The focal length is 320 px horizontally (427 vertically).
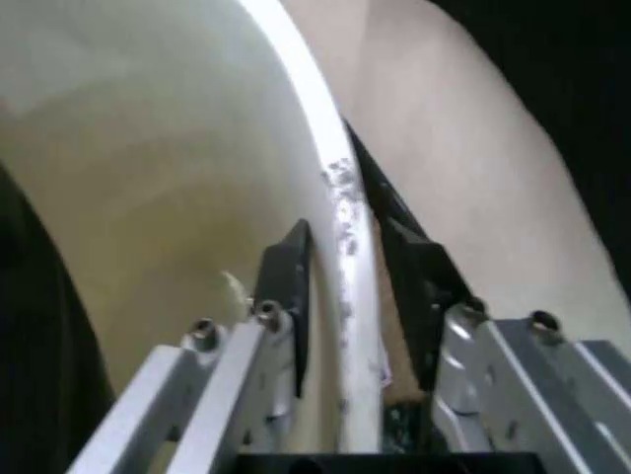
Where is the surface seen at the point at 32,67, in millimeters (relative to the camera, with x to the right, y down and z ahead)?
(-131, -60, 149)

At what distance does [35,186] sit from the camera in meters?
0.17

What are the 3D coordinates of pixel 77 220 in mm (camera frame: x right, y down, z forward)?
(-138, -8, 187)

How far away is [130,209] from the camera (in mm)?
195

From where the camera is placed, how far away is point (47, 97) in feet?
0.51

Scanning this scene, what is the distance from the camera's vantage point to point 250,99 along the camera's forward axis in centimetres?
13.9

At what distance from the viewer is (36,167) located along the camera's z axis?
17.1 centimetres

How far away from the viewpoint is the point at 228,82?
5.57 inches

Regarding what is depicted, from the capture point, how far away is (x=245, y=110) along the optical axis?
14.5 centimetres

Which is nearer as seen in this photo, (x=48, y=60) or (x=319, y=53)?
(x=48, y=60)

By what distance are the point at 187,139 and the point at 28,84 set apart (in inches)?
2.89

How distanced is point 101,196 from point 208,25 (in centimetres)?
10.9

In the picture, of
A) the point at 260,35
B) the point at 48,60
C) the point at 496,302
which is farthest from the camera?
the point at 496,302

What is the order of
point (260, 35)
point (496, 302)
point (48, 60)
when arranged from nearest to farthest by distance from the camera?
point (260, 35) → point (48, 60) → point (496, 302)

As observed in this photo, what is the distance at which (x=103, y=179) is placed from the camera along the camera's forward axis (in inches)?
7.20

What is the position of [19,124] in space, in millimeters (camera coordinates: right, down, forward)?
(-147, -43, 159)

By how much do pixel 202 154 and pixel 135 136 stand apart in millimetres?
36

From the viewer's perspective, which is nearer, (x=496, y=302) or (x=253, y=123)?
(x=253, y=123)

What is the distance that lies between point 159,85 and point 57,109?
0.06 meters

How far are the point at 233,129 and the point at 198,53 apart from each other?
30mm

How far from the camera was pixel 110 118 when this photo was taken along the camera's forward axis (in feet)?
0.55

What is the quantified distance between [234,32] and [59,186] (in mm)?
128

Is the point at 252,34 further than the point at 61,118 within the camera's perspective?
No
